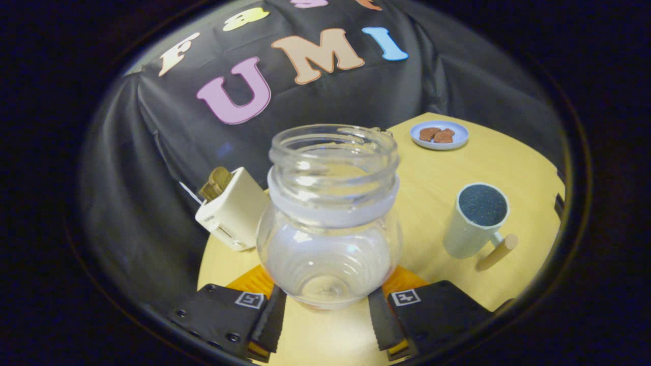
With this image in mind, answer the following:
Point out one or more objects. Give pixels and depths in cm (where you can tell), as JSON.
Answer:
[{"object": "orange coaster", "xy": [405, 281], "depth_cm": 8.5}, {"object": "small blue plate", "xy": [439, 135], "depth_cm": 42.1}, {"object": "white toaster", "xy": [234, 211], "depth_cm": 29.8}, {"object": "round yellow table", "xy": [447, 168], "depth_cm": 33.0}, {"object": "white cup", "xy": [475, 221]}]

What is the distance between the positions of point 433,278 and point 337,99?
71.8 cm

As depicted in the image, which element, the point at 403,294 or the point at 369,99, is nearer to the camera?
the point at 403,294

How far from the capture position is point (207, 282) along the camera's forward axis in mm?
295

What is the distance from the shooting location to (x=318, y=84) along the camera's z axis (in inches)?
21.26

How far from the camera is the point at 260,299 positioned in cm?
6.4

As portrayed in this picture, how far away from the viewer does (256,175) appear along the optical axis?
2.246 feet

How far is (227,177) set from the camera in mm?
371

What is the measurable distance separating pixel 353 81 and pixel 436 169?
0.535 meters

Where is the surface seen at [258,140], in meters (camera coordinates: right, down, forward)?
(-0.290, -0.230, 0.614)

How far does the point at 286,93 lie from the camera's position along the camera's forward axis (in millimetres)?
533

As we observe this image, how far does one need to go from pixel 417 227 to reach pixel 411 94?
74.6 cm

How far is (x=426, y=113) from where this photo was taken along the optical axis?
66.6cm

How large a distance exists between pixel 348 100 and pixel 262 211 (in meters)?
0.589

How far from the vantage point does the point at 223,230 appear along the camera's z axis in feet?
0.962

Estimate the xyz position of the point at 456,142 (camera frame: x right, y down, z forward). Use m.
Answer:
(0.363, -0.154, 0.354)

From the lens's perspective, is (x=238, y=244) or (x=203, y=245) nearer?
(x=238, y=244)

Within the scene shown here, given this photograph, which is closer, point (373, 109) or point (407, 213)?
point (407, 213)
